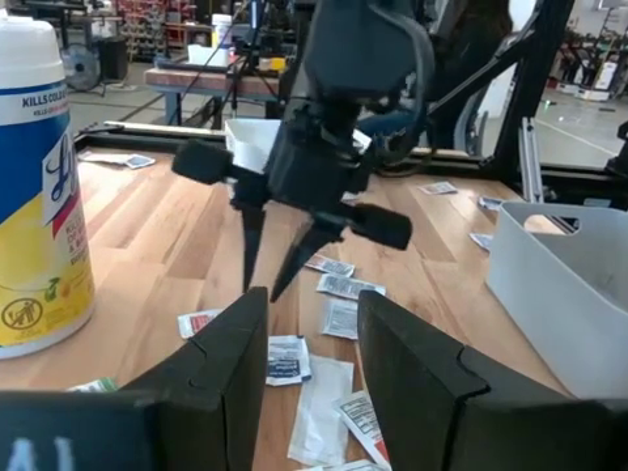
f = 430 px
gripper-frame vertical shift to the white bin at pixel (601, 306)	8 centimeters down
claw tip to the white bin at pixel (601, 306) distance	25 centimeters
